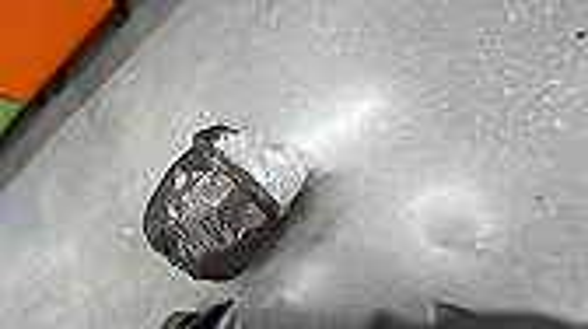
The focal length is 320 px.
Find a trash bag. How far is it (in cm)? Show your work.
Position in the image: (204, 215)
Edge pixels: (179, 264), (262, 138)
Span in the image = sqrt((262 - 179)^2 + (264 - 138)^2) = 151 px
Actual span: about 29.2 cm
Depth = focal length * actual span / span in the image = 320 * 29.2 / 151 = 61.9 cm
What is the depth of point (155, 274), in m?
0.908
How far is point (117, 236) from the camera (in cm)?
101.4
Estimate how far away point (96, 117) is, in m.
1.180
